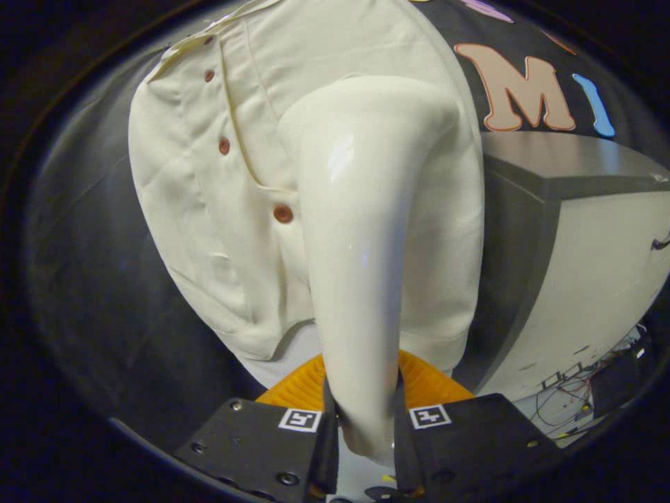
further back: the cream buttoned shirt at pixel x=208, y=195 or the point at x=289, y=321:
point at x=289, y=321
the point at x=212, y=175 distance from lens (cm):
16.5
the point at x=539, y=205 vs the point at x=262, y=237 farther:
point at x=262, y=237
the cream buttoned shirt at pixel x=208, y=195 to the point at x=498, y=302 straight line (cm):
28.4
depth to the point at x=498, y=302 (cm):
16.5
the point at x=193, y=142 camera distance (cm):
15.0
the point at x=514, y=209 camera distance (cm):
11.4
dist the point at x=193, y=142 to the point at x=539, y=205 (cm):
26.2
